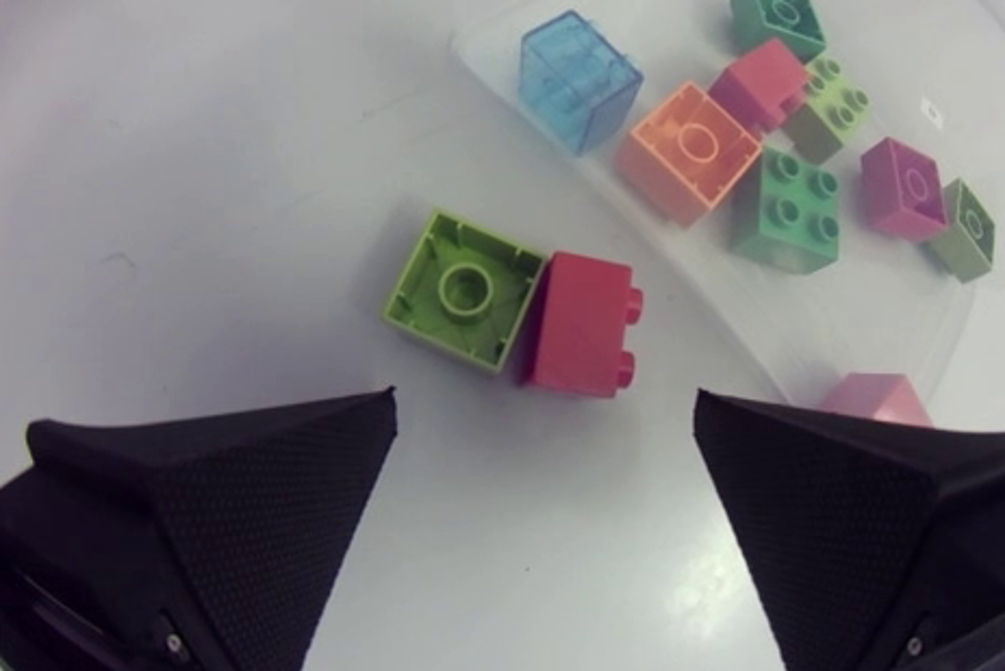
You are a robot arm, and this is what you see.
<question>How wide is the red brick at (580, 320) where the fingers would close on it, in cm?</question>
<answer>2.0 centimeters</answer>
<question>Looking at this photo, what's the depth of the lime green brick at (463, 292)?
1) 12.4 centimeters
2) 2.9 centimeters
3) 4.8 centimeters
4) 7.7 centimeters</question>
<answer>1)</answer>
<question>I'm wondering how far the lime green brick at (463, 292) is from the red brick at (580, 320).
1) 0.8 centimeters
2) 3.2 centimeters
3) 6.7 centimeters
4) 1.6 centimeters</question>
<answer>2)</answer>
<question>Need depth of the red brick at (580, 320) from the camera.
1) 49.2 centimeters
2) 11.0 centimeters
3) 104.1 centimeters
4) 23.3 centimeters</question>
<answer>2)</answer>
<question>In the real world, how long is the red brick at (580, 320)?
1) 5.2 centimeters
2) 1.9 centimeters
3) 1.1 centimeters
4) 3.1 centimeters</question>
<answer>4)</answer>
